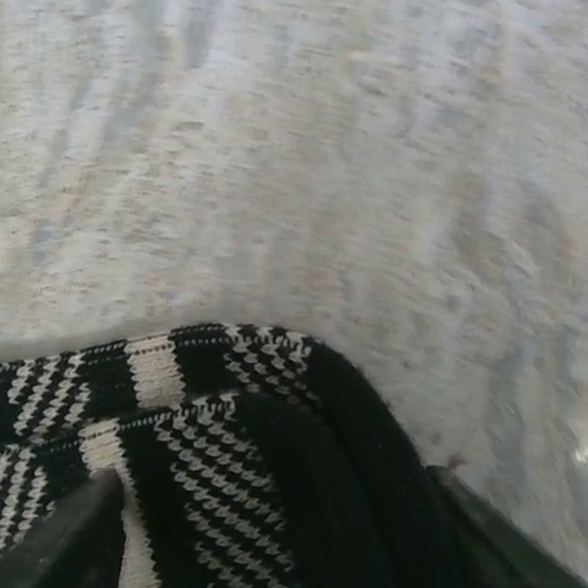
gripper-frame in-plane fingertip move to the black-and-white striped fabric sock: Right by 0.002 meters, down by 0.002 meters.
